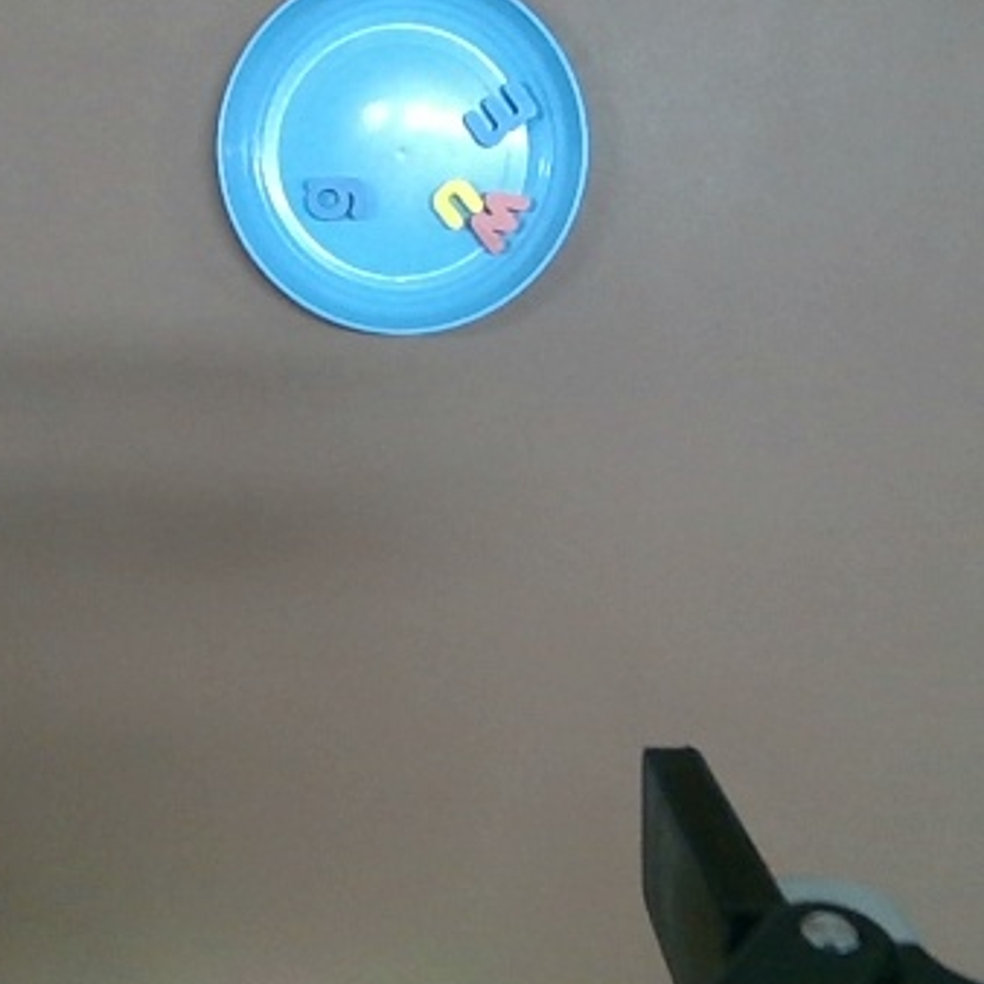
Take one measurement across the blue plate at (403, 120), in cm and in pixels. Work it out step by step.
True size ≈ 19.7 cm
Edge pixels: (219, 147), (586, 147)
Size in the image = 586 − 219 = 367 px
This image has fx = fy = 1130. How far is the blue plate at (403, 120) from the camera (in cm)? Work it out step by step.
Depth = focal length × true size / size in the image = 1130 × 19.7 / 367 = 60.7 cm
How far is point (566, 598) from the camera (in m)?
0.659
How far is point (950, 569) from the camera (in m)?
0.657
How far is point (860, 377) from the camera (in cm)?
64.1
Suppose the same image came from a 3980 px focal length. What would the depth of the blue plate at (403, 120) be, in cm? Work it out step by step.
Depth = focal length × true size / size in the image = 3980 × 19.7 / 367 = 213.6 cm
